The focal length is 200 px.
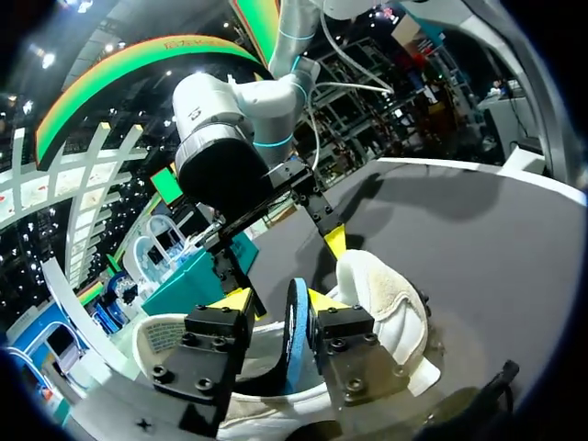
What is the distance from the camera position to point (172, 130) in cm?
507.1

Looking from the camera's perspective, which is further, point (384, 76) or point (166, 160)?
point (166, 160)

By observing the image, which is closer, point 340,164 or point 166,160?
point 340,164

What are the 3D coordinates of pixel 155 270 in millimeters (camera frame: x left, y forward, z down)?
(4371, 5215, 1671)

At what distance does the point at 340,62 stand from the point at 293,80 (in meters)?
2.076

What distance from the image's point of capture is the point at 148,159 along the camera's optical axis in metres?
5.308

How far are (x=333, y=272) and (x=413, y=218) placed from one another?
167 millimetres

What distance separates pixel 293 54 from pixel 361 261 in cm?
57.5

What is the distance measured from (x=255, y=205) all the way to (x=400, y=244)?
0.212 meters

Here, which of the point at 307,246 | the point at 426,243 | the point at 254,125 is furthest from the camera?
the point at 307,246

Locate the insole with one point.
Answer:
[296, 335]

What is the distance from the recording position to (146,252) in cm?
519.5

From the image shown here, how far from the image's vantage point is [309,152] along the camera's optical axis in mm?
2198

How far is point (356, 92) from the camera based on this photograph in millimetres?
1834

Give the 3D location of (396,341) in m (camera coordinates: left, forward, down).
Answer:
(-0.058, 0.078, 0.065)

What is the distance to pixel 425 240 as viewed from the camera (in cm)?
21.8

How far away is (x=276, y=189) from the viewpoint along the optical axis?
0.181 m

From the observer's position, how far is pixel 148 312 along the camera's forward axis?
0.438 m
